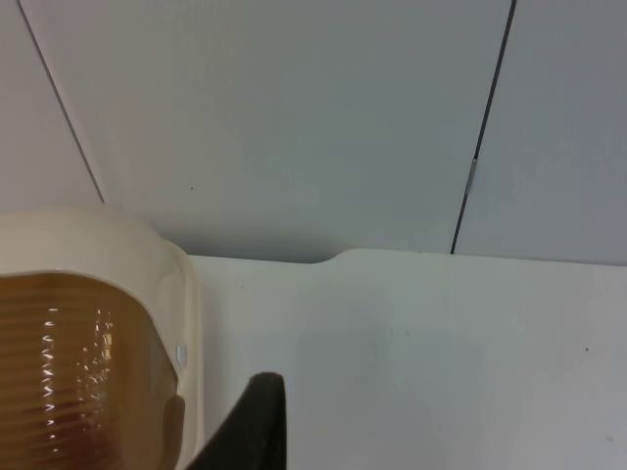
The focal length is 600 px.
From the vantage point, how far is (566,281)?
2.195 ft

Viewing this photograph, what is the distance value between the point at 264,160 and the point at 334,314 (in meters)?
0.18

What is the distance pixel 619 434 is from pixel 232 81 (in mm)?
475

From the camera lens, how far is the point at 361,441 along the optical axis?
21.72 inches

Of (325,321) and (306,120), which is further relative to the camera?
(325,321)

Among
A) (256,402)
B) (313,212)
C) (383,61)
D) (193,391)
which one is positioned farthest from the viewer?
(313,212)

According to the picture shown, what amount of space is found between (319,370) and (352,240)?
169mm

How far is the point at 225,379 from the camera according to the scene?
1.964ft

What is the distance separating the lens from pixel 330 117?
55.3cm

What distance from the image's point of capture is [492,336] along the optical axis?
2.047ft

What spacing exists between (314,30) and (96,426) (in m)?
0.34

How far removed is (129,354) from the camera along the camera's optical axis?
400mm

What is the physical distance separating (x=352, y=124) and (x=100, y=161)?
0.28 meters

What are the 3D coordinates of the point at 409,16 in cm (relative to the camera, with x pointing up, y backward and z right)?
(18.1, -46.2, 7.4)

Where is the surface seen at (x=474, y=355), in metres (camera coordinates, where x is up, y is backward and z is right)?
(-0.105, -0.608, 0.165)

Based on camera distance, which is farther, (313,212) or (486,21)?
(313,212)

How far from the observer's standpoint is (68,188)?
0.68m

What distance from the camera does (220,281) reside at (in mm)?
684

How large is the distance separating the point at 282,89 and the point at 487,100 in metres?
0.18

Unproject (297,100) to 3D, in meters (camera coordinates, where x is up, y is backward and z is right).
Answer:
(0.138, -0.543, -0.014)

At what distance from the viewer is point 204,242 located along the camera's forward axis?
2.414ft

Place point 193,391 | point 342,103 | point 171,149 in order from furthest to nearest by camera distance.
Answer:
point 171,149, point 342,103, point 193,391

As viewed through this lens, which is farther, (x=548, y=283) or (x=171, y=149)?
(x=548, y=283)
